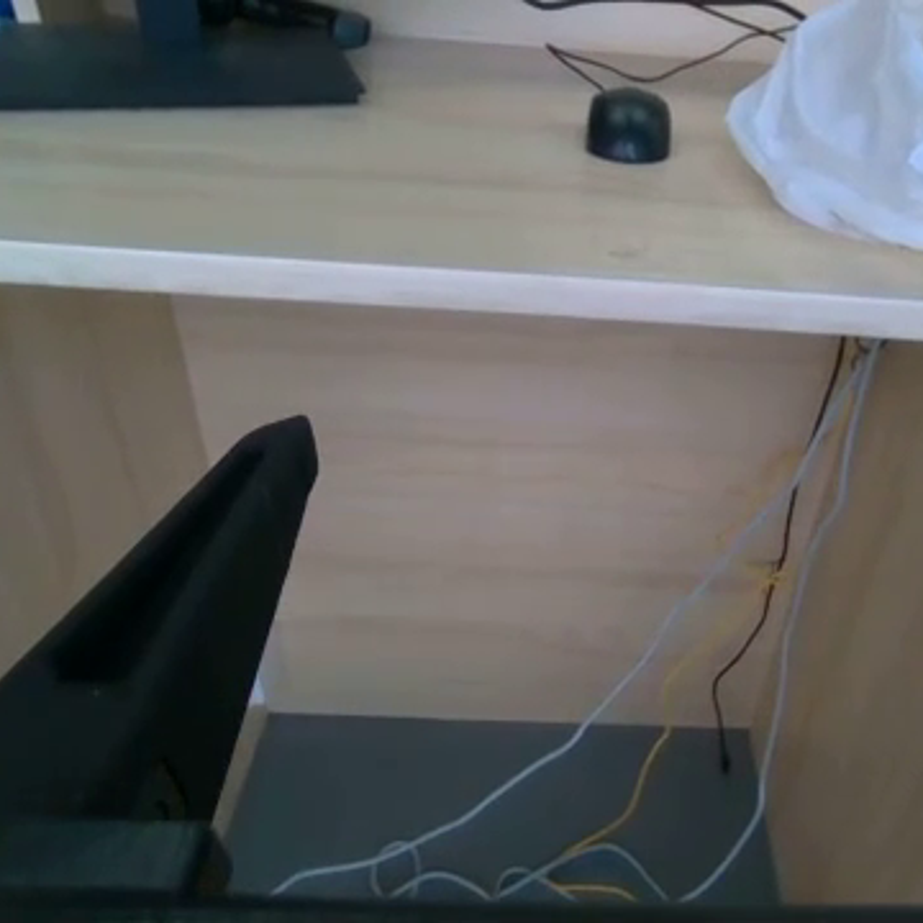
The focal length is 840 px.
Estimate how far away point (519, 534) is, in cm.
106.0
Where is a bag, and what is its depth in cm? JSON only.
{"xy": [893, 155], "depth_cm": 36.9}
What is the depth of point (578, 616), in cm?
115.2
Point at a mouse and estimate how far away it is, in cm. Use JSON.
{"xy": [629, 119], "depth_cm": 49.0}
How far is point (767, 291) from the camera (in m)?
0.350
